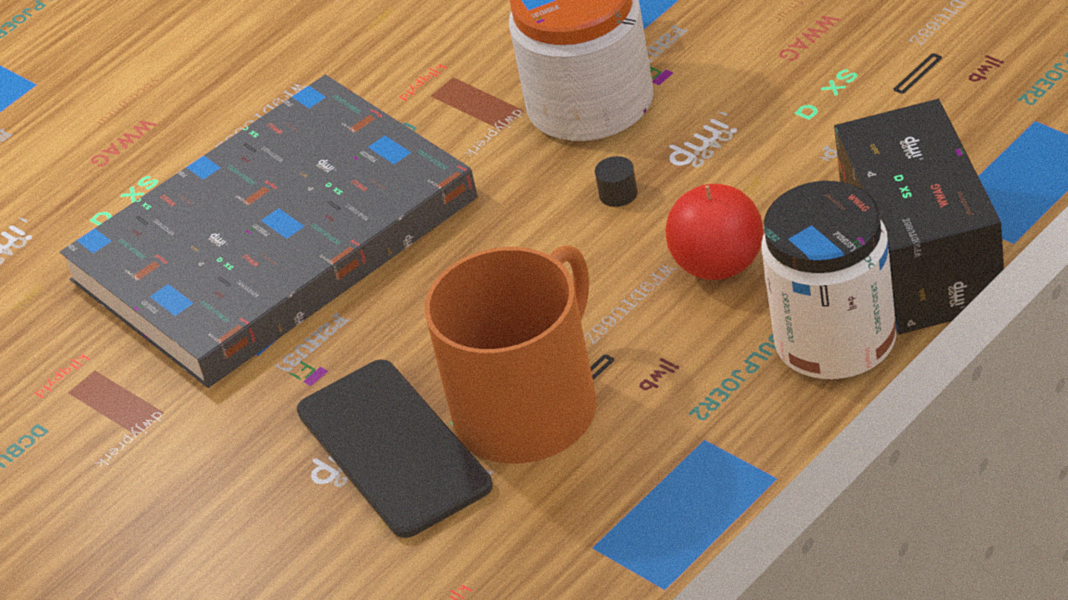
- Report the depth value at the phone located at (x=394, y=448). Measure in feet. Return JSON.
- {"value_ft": 5.8}
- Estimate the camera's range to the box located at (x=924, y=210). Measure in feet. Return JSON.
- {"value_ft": 5.7}
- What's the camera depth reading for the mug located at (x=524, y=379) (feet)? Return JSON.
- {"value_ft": 5.6}
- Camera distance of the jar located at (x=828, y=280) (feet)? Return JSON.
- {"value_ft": 5.6}
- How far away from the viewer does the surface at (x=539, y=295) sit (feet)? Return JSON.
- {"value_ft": 5.8}
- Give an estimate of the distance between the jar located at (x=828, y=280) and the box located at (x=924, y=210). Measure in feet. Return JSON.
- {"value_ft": 0.3}
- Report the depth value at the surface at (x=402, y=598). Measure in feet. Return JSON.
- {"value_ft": 5.5}
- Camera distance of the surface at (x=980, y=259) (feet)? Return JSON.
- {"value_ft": 5.7}
